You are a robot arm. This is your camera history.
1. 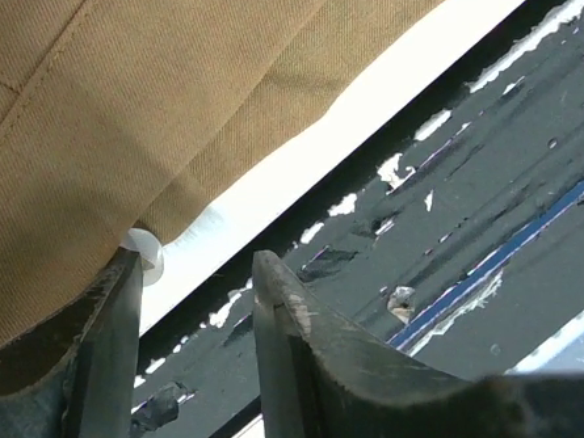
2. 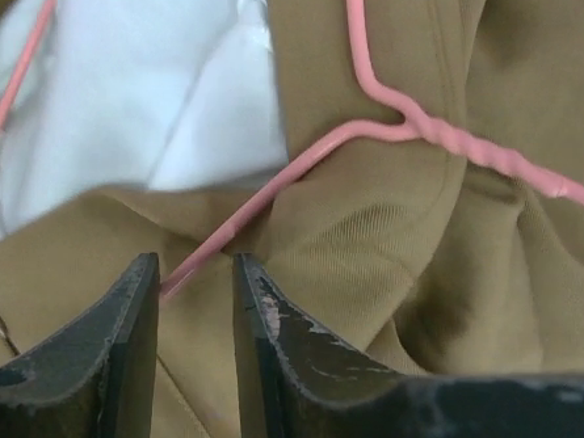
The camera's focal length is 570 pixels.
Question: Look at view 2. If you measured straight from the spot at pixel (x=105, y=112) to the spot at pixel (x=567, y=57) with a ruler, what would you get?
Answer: 5.3 in

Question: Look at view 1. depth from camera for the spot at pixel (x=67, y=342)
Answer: 3.3 in

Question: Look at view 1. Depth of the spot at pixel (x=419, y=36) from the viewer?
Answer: 6.1 in

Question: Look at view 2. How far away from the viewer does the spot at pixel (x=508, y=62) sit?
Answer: 6.8 in

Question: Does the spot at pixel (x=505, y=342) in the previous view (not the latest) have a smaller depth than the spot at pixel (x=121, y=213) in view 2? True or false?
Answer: False

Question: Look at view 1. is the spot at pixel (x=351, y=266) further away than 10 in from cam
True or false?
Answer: False

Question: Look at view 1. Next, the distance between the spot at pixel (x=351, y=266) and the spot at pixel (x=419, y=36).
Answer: 2.8 in

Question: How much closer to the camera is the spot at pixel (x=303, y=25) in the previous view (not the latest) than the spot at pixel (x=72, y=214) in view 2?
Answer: 1.3 in

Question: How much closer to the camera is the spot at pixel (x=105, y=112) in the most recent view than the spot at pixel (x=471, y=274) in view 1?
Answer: 1.6 in

